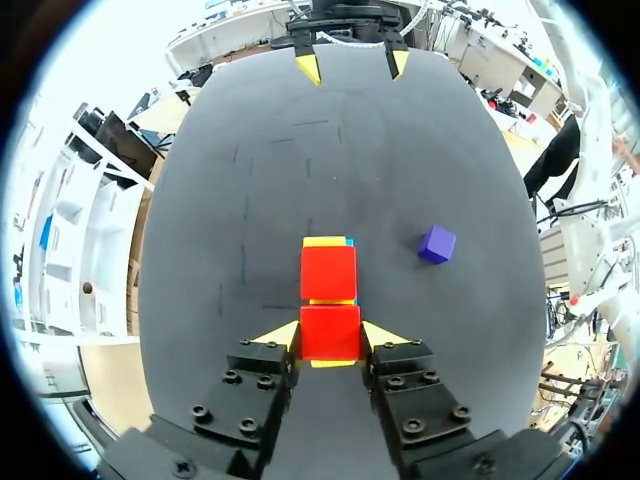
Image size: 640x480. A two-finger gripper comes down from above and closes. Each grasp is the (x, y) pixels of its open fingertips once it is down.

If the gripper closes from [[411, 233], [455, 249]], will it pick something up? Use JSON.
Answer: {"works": true}

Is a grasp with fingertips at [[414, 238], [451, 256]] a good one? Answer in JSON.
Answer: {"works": true}

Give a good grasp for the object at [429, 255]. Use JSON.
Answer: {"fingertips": [[424, 272], [435, 222]]}

